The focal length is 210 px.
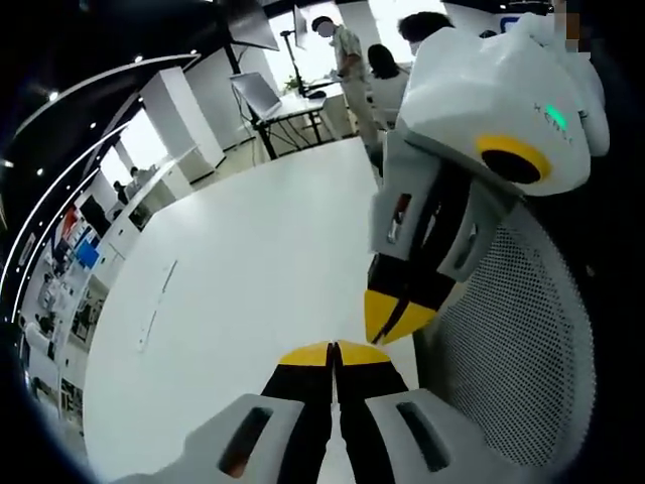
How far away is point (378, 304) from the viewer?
12.1 centimetres

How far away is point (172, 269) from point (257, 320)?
1.248 ft

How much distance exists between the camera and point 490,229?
3.22 inches

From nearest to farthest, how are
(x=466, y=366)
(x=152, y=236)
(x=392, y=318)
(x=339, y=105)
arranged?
(x=392, y=318), (x=466, y=366), (x=152, y=236), (x=339, y=105)

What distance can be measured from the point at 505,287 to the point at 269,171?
725mm

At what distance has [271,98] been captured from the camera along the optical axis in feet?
2.816

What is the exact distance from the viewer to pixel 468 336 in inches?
7.79

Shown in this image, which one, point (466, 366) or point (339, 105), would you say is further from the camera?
point (339, 105)

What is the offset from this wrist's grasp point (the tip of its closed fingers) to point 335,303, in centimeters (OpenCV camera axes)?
(1.1, 3.7, 17.8)

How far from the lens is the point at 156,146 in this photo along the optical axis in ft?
10.902

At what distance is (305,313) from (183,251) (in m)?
0.468

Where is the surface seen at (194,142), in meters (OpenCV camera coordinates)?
(-2.671, -1.978, 3.265)

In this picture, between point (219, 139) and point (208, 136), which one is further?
point (219, 139)

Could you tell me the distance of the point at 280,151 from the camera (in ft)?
8.913

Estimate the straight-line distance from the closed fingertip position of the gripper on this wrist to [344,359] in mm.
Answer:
41

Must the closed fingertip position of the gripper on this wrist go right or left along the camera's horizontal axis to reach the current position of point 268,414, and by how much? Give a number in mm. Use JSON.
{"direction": "left", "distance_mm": 17}

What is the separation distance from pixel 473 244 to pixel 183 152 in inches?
190.64

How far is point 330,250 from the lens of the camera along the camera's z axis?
374 mm

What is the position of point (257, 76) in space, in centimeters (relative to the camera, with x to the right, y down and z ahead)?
(-35.8, -83.1, 78.2)

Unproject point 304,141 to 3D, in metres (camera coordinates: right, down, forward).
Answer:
(-0.346, -1.439, 2.795)

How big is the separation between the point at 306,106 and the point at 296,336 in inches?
32.20

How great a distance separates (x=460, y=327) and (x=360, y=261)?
0.604 ft

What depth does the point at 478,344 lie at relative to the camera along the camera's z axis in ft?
0.587

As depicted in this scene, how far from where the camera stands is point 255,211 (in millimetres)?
541

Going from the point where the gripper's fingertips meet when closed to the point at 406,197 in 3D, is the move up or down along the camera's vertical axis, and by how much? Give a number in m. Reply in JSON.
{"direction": "up", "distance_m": 0.071}

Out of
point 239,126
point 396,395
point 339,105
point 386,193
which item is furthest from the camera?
point 239,126
